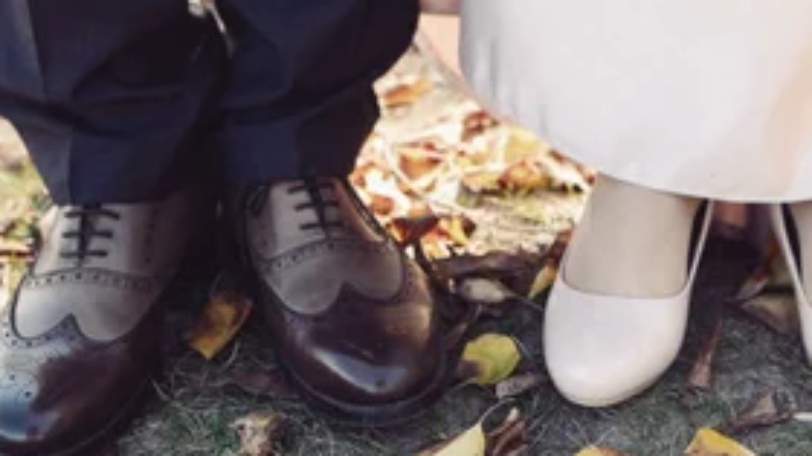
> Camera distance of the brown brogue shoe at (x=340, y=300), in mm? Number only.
1046
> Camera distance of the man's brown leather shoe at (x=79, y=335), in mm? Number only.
1027
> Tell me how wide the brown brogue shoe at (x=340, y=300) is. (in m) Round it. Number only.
0.10
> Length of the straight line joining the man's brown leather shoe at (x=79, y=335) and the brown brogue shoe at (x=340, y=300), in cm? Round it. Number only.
16
